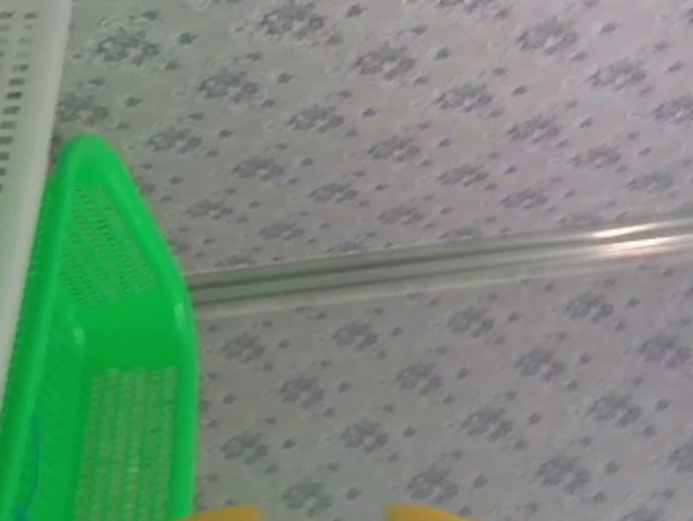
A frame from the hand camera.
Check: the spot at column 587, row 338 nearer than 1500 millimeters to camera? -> yes
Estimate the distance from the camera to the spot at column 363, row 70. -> 621 millimeters
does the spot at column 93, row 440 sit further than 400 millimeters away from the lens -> yes
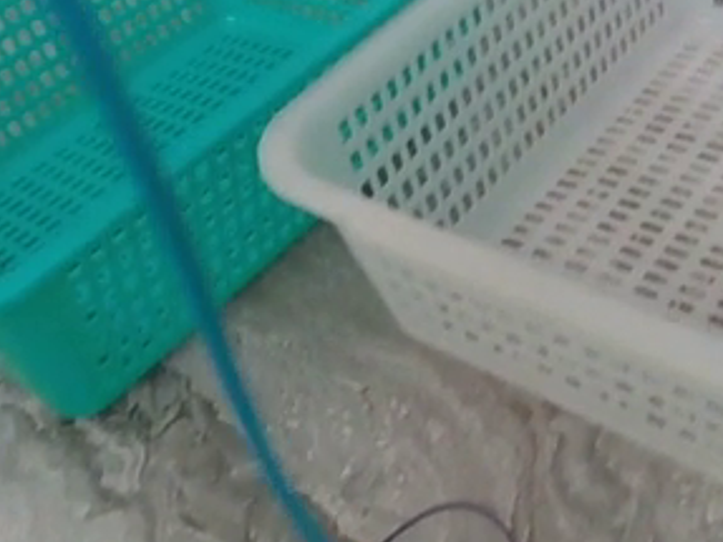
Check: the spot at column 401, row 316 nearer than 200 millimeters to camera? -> no
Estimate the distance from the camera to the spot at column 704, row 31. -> 546 millimeters
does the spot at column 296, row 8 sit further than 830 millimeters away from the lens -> no
